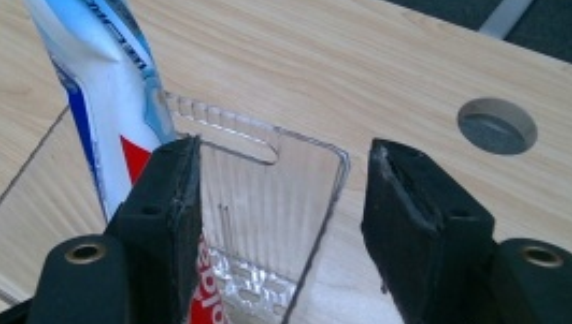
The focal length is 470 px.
- How far is the point at x=44, y=172 from where the picture was taken?
- 16.9 centimeters.
- how far away is the point at x=459, y=204 from the point at x=143, y=243
- 5.1 centimeters.
- Determine whether the point at x=459, y=204 or the point at x=532, y=71 is closer to the camera.
- The point at x=459, y=204.
